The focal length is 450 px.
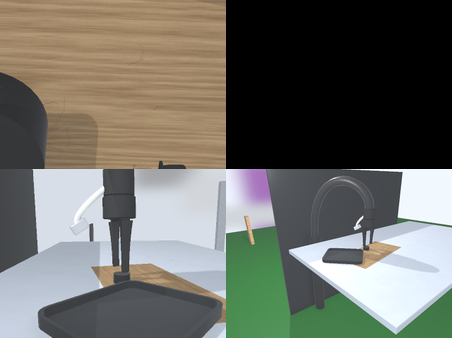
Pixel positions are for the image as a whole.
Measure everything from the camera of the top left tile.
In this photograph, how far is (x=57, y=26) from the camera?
0.130m

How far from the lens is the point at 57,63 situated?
136 millimetres

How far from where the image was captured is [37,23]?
5.08 inches

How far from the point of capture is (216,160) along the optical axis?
0.161 m

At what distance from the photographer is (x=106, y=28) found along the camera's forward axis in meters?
0.132

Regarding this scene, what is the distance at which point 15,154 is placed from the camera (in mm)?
126

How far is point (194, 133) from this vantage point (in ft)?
0.505
